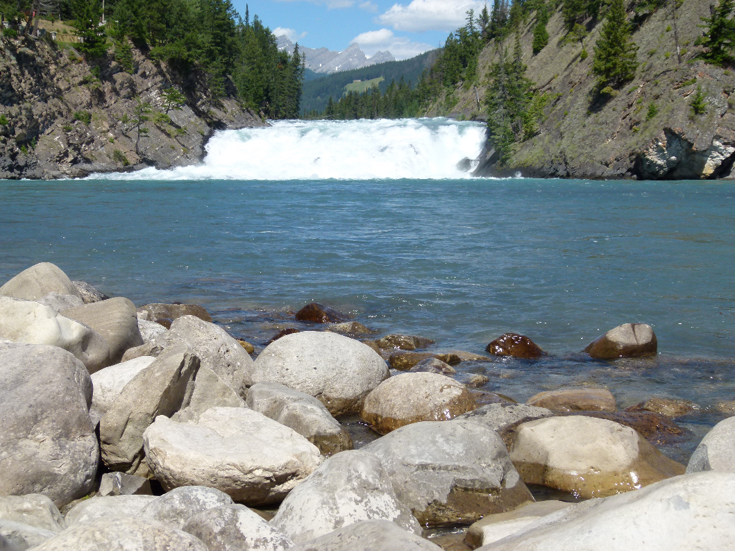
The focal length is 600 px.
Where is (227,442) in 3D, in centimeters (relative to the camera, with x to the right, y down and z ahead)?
(-99, 119, 425)

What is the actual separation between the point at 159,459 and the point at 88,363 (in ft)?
6.35

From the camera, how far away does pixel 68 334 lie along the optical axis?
5.27m

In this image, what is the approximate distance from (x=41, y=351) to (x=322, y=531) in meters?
2.39

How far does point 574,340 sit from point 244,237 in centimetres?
1158

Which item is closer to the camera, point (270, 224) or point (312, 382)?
point (312, 382)

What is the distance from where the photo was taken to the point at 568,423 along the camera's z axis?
5.01 metres

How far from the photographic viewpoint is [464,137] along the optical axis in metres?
51.7

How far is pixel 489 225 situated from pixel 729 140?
25.8 meters

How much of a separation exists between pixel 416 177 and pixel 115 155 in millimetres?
23004

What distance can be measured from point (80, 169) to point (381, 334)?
40018 millimetres

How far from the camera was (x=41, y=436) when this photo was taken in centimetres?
387

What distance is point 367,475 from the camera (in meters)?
3.84

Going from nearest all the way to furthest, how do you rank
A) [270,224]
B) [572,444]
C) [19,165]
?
1. [572,444]
2. [270,224]
3. [19,165]

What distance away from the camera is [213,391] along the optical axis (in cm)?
494

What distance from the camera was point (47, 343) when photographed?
5043 mm

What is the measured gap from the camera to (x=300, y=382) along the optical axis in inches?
244

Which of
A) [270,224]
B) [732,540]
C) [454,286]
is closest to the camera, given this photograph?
[732,540]

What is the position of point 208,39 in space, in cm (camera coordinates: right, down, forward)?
(-1580, -2343, 5941)

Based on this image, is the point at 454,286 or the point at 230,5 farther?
the point at 230,5

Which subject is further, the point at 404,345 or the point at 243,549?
the point at 404,345

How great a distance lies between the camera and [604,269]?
13.6 meters

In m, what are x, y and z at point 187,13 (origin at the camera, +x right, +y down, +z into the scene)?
(-18.17, -26.38, 60.16)
